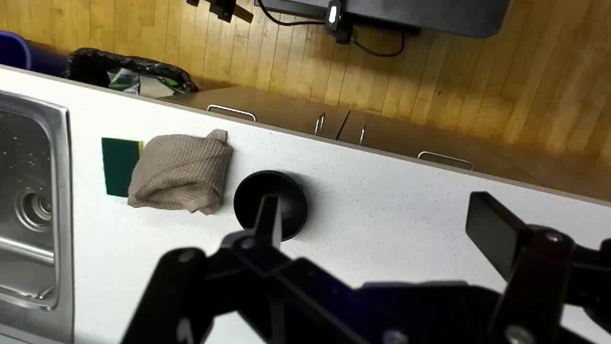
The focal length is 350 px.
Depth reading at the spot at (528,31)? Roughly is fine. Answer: About 123 cm
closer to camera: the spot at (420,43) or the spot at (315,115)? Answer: The spot at (315,115)
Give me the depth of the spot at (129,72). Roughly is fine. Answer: About 104 cm
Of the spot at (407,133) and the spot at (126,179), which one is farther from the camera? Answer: The spot at (407,133)
